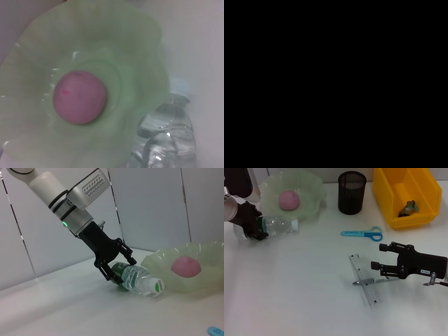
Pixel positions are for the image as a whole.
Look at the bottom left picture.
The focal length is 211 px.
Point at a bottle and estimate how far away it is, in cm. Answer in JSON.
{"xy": [140, 280], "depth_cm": 45.7}
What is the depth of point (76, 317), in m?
0.451
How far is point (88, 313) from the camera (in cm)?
45.4
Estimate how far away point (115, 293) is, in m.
0.520
